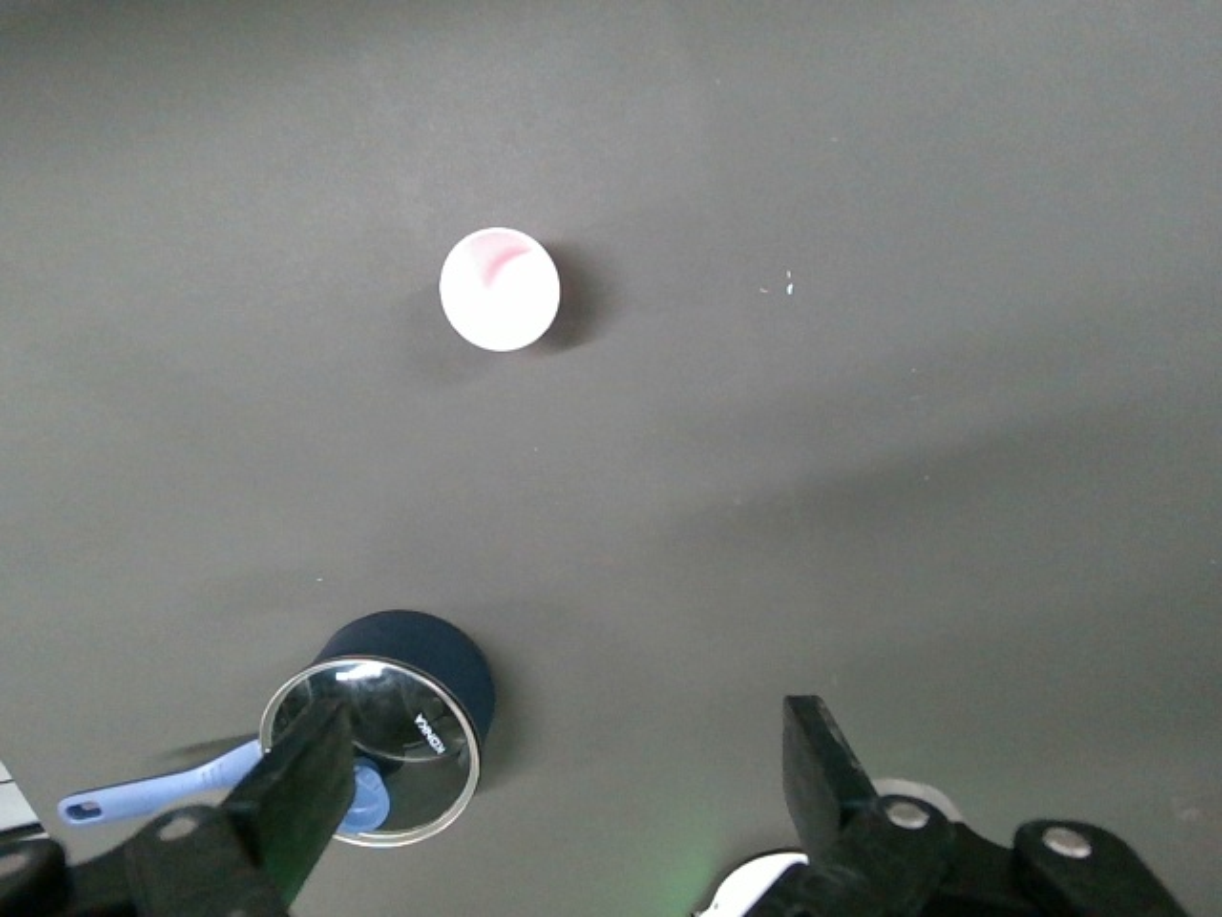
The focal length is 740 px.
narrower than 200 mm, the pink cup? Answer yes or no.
Yes.
